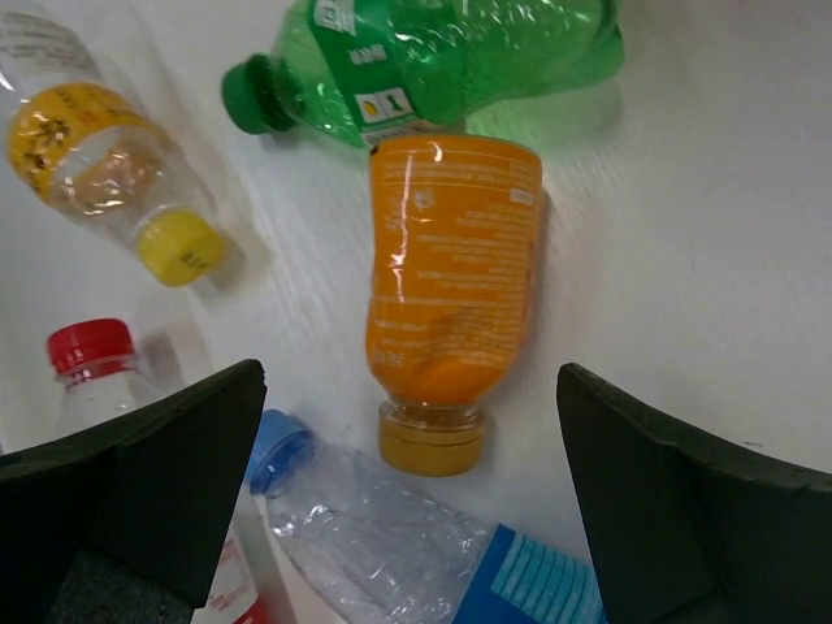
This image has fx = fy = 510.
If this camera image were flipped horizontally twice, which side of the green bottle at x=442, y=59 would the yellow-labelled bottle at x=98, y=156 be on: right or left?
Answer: left
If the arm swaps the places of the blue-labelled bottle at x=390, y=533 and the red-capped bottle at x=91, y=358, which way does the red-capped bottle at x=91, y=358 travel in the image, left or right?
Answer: right
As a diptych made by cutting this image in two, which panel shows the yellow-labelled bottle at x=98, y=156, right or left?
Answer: left
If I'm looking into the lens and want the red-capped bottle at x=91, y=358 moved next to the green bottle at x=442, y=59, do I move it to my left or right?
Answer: left
